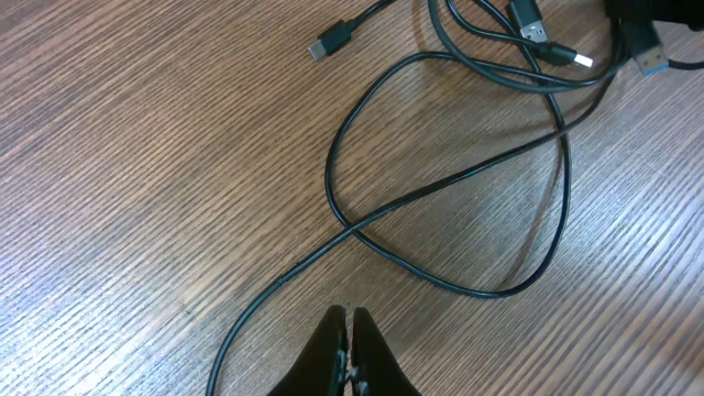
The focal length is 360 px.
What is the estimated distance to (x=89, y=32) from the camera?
16.3cm

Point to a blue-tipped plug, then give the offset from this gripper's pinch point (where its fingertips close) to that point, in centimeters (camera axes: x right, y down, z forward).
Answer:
(651, 61), offset (17.9, -11.6, 11.4)

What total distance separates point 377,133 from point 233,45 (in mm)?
84

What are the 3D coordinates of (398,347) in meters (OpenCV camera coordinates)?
(0.023, 0.075, 0.179)

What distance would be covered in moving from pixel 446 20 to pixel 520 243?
13.3cm

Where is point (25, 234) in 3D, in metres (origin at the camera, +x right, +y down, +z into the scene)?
(-0.140, 0.015, 0.151)

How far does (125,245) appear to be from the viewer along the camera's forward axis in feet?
0.52

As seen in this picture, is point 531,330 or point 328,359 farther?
point 531,330

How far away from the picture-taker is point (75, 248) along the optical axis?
15.4 centimetres

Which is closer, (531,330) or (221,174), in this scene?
(221,174)

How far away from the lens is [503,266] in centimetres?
19.5

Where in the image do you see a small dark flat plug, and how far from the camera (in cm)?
(328, 46), 18.0 cm

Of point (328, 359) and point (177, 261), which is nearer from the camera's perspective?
point (328, 359)

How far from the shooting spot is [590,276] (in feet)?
0.68

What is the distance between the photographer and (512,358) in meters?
0.19

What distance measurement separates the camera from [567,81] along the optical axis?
21.1cm

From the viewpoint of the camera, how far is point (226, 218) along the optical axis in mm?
168

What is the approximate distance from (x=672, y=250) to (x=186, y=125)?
290 millimetres
